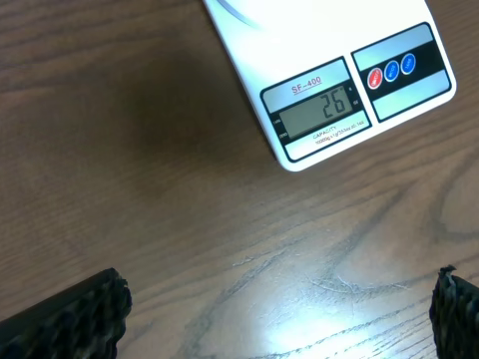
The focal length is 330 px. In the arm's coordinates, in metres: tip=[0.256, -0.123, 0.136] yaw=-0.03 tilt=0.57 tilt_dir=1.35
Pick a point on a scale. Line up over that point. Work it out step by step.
Scale: at (341, 61)
Spot straight below the gripper: (258, 245)
Gap right in the image ≈ 0.056 m
Gap up in the image ≈ 0.133 m
Image right, in the arm's axes = (cos(yaw), sin(yaw)) = (cos(-0.03), sin(-0.03)) = (1.000, -0.030)
Image up, in the arm's axes = (-sin(yaw), cos(yaw)) = (0.030, 1.000)
Move = gap right × image right + gap up × image up = 0.056 × (1.000, -0.030) + 0.133 × (0.030, 1.000) = (0.060, 0.131) m
Target = tip + move = (0.256, -0.123) + (0.060, 0.131) = (0.316, 0.008) m
Distance to move = √(0.060² + 0.131²) = 0.144 m
Lined up before the move (within 0.02 m)? 0.144 ≥ 0.02, so no
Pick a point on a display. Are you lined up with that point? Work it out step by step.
Display: at (325, 108)
Spot straight below the gripper: (258, 245)
Gap right in the image ≈ 0.045 m
Gap up in the image ≈ 0.098 m
Image right, in the arm's axes = (cos(yaw), sin(yaw)) = (cos(-0.03), sin(-0.03)) = (1.000, -0.030)
Image up, in the arm's axes = (-sin(yaw), cos(yaw)) = (0.030, 1.000)
Move = gap right × image right + gap up × image up = 0.045 × (1.000, -0.030) + 0.098 × (0.030, 1.000) = (0.048, 0.097) m
Target = tip + move = (0.256, -0.123) + (0.048, 0.097) = (0.304, -0.026) m
Distance to move = √(0.048² + 0.097²) = 0.108 m
Lined up (within 0.02 m)? 0.108 ≥ 0.02, so no
